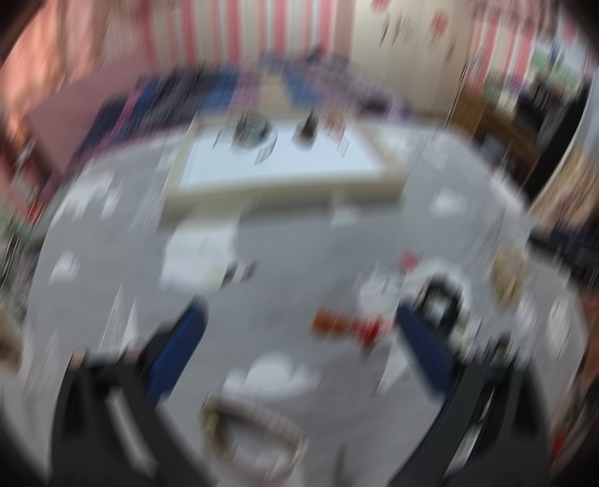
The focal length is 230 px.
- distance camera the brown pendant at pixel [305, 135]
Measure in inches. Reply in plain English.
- The camera depth at the brown pendant at pixel [305, 135] is 15.0 inches.
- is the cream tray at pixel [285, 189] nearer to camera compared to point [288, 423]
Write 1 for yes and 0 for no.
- 0
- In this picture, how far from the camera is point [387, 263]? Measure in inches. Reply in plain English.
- From where the picture was taken, point [387, 263] is about 9.6 inches away.
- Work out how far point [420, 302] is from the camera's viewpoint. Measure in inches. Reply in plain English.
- The camera depth at point [420, 302] is 7.9 inches.
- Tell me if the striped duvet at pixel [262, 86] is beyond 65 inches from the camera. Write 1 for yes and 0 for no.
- 0
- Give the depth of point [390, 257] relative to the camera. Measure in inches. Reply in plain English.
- The z-distance from the camera to point [390, 257] is 9.8 inches.
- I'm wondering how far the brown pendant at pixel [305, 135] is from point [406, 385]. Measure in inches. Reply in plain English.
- The real-world distance between point [406, 385] and the brown pendant at pixel [305, 135] is approximately 15.5 inches.
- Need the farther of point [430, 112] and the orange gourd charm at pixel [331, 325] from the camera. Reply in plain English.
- Comparing point [430, 112] with the orange gourd charm at pixel [331, 325], the object at greater depth is point [430, 112].
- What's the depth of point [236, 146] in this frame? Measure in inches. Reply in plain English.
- From the viewpoint of this photo, point [236, 146] is 14.4 inches away.
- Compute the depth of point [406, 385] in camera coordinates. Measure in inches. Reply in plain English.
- The range from the camera to point [406, 385] is 6.4 inches.
